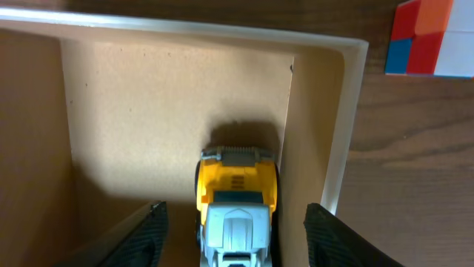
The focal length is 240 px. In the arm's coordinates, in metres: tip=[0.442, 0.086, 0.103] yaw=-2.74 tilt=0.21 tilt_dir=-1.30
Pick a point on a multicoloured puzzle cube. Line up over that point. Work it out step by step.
Multicoloured puzzle cube: at (432, 40)
Going straight down, the gripper lands at: (232, 174)
Gap right in the picture ≈ 0.119 m
Gap up in the picture ≈ 0.078 m
Picture right, in the arm's axes = (cos(yaw), sin(yaw)) = (cos(-2.74), sin(-2.74)) = (-0.920, -0.391)
Picture up, in the arm's axes = (-sin(yaw), cos(yaw)) = (0.391, -0.920)
Move = gap right × picture right + gap up × picture up = 0.119 × (-0.920, -0.391) + 0.078 × (0.391, -0.920) = (-0.079, -0.118) m
New position = tip + move = (0.442, 0.086) + (-0.079, -0.118) = (0.363, -0.032) m
Distance to move = √((-0.079)² + (-0.118)²) = 0.142 m
Lined up before moving (within 0.02 m)? 0.142 ≥ 0.02, so no
